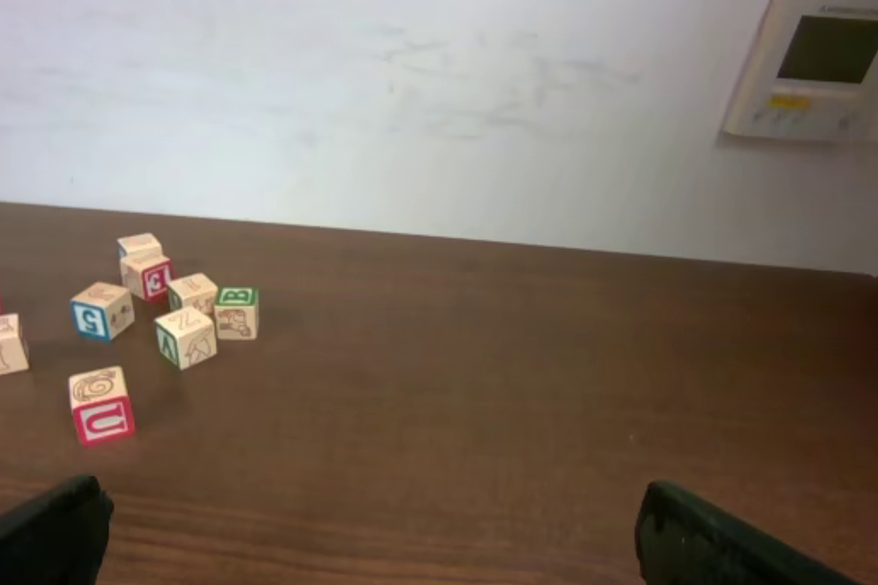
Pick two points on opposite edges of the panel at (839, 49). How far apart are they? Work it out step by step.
True span ≈ 7.8 cm
Endpoints: (790, 46), (877, 52)
Span in the image = √((877 - 790)² + (52 - 46)²) = 87 px
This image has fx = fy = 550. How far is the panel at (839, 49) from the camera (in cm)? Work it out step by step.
Distance = focal length · true span / span in the image = 550 · 7.8 / 87 = 49.3 cm
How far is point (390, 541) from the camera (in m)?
0.285
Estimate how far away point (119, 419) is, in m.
0.328
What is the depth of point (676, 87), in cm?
53.8
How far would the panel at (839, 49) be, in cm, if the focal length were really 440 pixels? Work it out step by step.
Distance = focal length · true span / span in the image = 440 · 7.8 / 87 = 39.4 cm
